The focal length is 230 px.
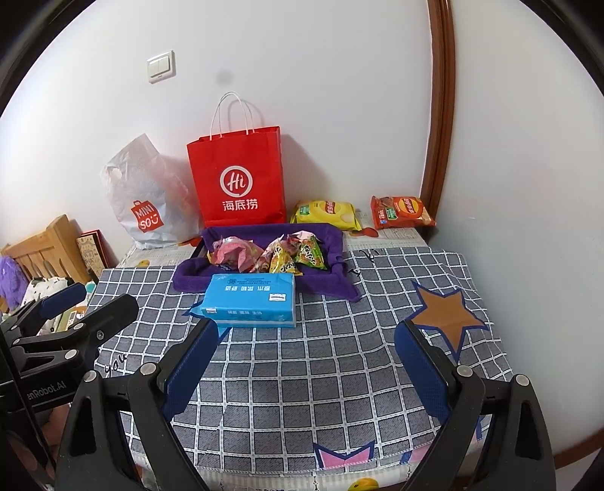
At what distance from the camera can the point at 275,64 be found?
17.48 inches

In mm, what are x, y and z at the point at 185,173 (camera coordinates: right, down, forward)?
(-364, -250, 604)

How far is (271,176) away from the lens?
533mm

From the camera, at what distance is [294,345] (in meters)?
0.357

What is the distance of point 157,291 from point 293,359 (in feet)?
1.116

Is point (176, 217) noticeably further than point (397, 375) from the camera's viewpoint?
Yes

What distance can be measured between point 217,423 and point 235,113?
68.0 centimetres

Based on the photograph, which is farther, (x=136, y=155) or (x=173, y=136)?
(x=173, y=136)

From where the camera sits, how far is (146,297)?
1.403 ft

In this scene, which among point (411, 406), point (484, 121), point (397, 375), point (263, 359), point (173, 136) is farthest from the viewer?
point (173, 136)

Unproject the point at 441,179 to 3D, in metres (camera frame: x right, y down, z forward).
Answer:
(0.423, -0.242, 0.617)

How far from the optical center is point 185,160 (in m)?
0.580

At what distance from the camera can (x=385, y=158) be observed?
632mm

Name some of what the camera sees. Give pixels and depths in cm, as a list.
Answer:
- grey checked cloth (340, 359): 32.8 cm
- white plastic bag (146, 196): 47.8 cm
- blue tissue pack (251, 299): 36.2 cm
- red paper bag (237, 178): 53.3 cm

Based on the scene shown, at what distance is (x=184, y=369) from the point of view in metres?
0.074

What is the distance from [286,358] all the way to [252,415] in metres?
0.106

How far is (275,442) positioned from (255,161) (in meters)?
0.547

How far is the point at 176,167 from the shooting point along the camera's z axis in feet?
1.923
